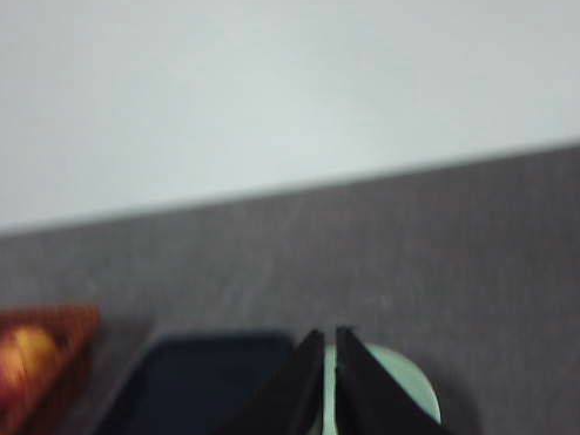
Prompt: Would the spot at pixel column 349, row 17 be farther from the viewpoint than the spot at pixel column 74, row 59? Answer yes or no.
Response: No.

Prompt: Figure out whether the spot at pixel column 190, row 175 or the spot at pixel column 314, row 209 is nearer the camera.
Response: The spot at pixel column 314, row 209.

Prompt: Looking at this photo, what's the depth of the spot at pixel column 368, row 76? A rough figure will do. Don't use digits.
Response: Sixty-eight centimetres.

Prompt: distance camera the spot at pixel column 465, row 128
A rough figure will do. Don't use digits.
Response: Sixty-eight centimetres.

Prompt: How far back from the lens is the spot at pixel column 554, row 181? A rough figure will do. Don't use digits.
Response: Sixty centimetres.

Prompt: how far is the spot at pixel column 465, row 128 from the spot at pixel column 368, row 76 in real life
A rough figure will do. Don't use digits.
Response: Fourteen centimetres.

